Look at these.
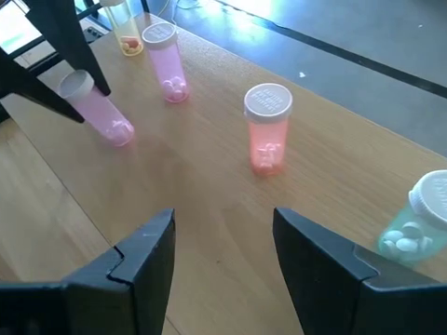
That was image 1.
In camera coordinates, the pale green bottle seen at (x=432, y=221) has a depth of 12 cm.
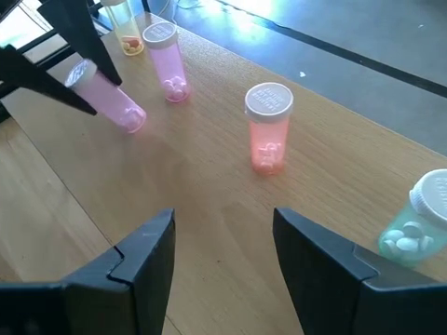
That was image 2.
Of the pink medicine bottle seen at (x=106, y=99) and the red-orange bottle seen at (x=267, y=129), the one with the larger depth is the pink medicine bottle.
